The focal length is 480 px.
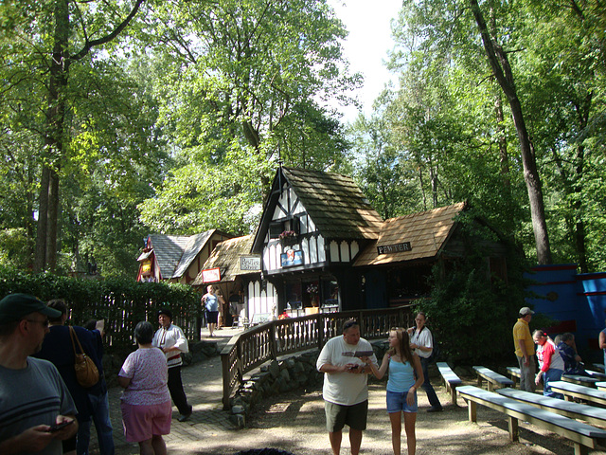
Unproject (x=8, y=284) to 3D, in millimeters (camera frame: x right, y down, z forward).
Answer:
(-5770, 1124, 9461)

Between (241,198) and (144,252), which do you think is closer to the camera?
(241,198)

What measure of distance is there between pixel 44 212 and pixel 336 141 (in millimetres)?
20879

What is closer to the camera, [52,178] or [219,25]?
[52,178]

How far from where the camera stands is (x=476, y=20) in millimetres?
15898

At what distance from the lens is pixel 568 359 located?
958 cm

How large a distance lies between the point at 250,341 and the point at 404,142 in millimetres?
26216

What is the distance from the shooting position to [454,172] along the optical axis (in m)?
21.5

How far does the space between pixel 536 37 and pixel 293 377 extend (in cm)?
1465

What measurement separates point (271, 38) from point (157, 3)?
11.9 metres

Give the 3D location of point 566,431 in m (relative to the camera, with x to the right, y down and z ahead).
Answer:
(3.19, 2.47, 5.84)

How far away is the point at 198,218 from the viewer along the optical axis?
86.4 feet

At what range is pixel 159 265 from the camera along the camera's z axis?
31.2 metres

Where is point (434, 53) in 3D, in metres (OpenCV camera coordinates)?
(5.22, -6.92, 19.19)

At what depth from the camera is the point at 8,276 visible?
9734mm

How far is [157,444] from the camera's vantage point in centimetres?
538

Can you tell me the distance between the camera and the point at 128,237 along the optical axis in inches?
1636

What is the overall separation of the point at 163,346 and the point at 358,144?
34128mm

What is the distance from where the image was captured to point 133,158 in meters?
16.2

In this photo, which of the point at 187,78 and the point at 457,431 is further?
the point at 187,78

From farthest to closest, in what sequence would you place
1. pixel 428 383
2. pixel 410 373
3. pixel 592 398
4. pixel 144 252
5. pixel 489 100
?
1. pixel 144 252
2. pixel 489 100
3. pixel 428 383
4. pixel 592 398
5. pixel 410 373

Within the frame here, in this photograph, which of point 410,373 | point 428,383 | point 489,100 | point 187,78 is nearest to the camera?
point 410,373

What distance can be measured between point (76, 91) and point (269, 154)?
13707 millimetres
